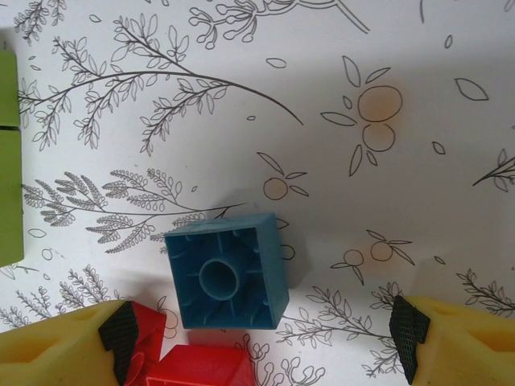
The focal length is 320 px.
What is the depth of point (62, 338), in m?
0.068
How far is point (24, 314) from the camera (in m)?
0.160
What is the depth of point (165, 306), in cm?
13.1
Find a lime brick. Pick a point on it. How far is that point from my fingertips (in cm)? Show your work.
Where the fingertips would meet: at (263, 312), depth ≈ 9.3 cm
Lime brick: at (9, 194), depth ≈ 14.3 cm
Ahead = object depth − fingertip depth = 14.3 − 9.3 = 5.0 cm
Right of the fingertips ≈ -11.6 cm
Down from the fingertips ≈ -3.5 cm
Total distance = √(ahead² + right² + down²) = √(5.0² + (-11.6)² + (-3.5)²) = 13.1 cm
